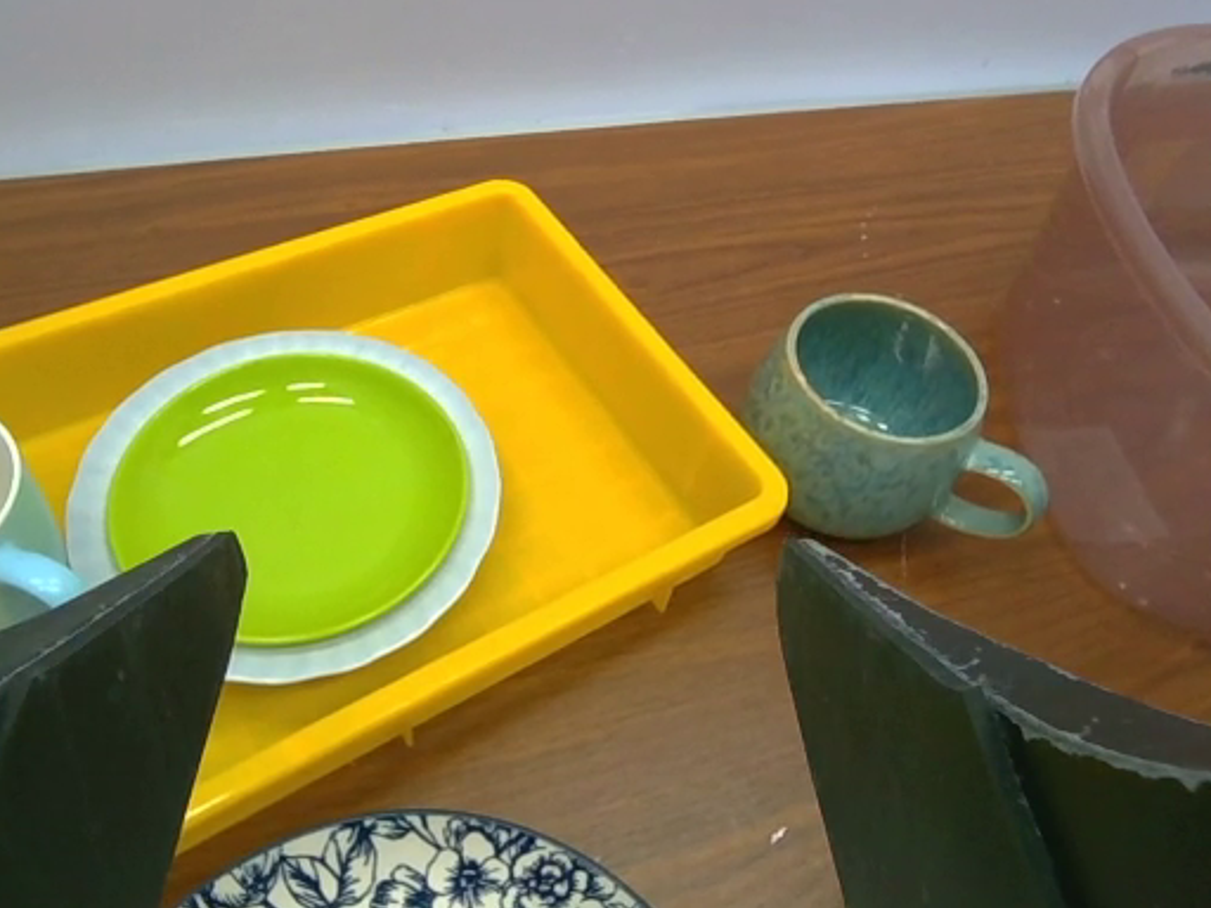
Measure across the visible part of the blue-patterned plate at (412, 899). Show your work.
Physical size: about 13.6 cm
Edge pixels: (195, 889), (632, 889)
Size in pixels = 632 - 195 = 437 px
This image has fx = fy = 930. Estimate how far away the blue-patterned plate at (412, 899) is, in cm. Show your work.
Depth = focal length * physical size / size in pixels = 930 * 13.6 / 437 = 28.9 cm
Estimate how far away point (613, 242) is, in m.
0.581
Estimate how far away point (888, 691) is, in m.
0.101
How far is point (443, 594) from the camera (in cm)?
37.5
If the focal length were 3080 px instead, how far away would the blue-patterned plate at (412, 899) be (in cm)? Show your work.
Depth = focal length * physical size / size in pixels = 3080 * 13.6 / 437 = 95.9 cm
